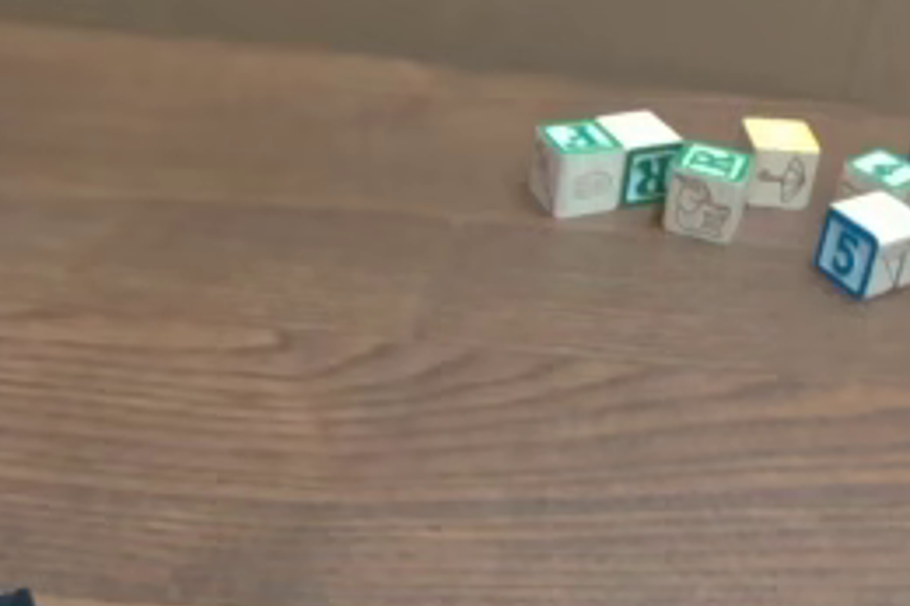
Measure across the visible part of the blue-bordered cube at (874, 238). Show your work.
Actual size ≈ 4.4 cm
Endpoints: (858, 295), (888, 194)
Size in pixels = √((888 - 858)² + (295 - 194)²) = 105 px
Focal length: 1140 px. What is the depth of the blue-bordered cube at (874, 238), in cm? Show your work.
Depth = focal length · actual size / size in pixels = 1140 · 4.4 / 105 = 47.8 cm
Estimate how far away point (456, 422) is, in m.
0.37
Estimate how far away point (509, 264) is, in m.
0.45
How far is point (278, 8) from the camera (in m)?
0.62
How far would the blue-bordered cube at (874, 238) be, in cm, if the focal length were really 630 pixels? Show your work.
Depth = focal length · actual size / size in pixels = 630 · 4.4 / 105 = 26.4 cm
